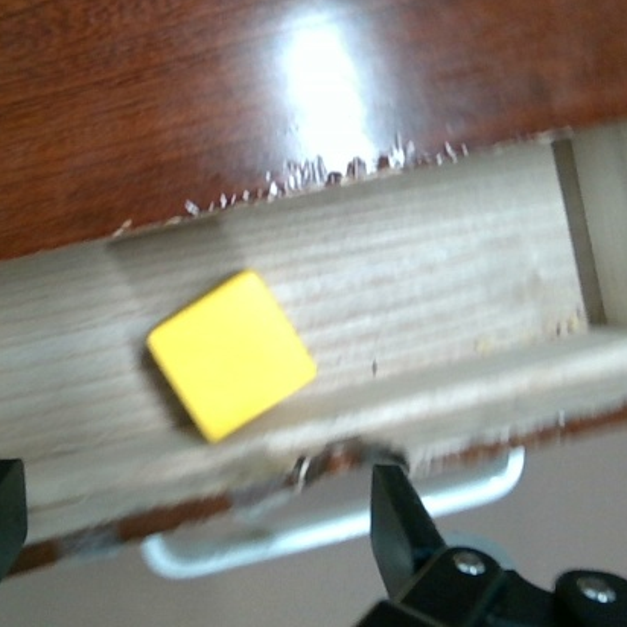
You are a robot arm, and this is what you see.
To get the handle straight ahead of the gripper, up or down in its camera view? down
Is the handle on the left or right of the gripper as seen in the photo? left
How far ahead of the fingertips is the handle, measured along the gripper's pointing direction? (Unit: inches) 3 in
